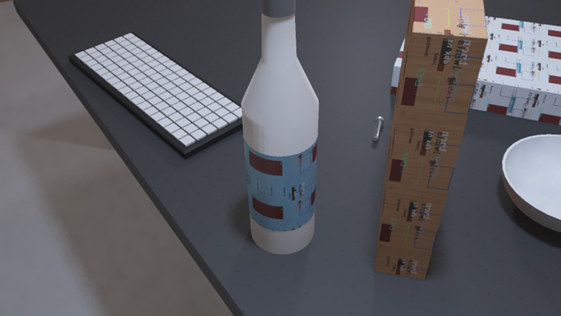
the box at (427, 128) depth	461 mm
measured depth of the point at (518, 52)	850 mm
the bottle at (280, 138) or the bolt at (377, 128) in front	The bottle
